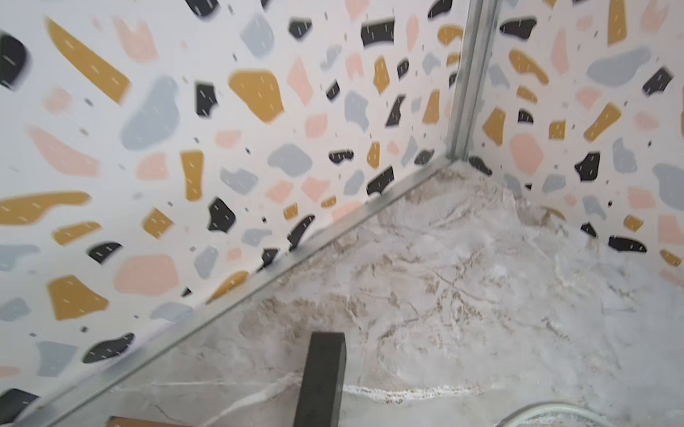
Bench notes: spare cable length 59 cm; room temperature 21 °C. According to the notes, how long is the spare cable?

59 cm

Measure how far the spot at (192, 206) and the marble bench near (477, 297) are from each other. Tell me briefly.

Best guess: 12.9 in.

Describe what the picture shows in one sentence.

A grey marble-patterned surface is enclosed by white panels with a terrazzo-style pattern of black, mustard, pink and grey shapes, with a metal strip along the edge and a dark bar reaching in from the bottom.

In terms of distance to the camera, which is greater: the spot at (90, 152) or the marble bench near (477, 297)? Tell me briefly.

Probably the marble bench near (477, 297).

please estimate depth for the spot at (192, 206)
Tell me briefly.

Looks like 15.7 in.

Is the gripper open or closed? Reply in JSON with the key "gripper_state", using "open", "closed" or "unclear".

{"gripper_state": "unclear"}

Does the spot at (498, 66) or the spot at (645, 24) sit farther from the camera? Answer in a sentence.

I think the spot at (498, 66).

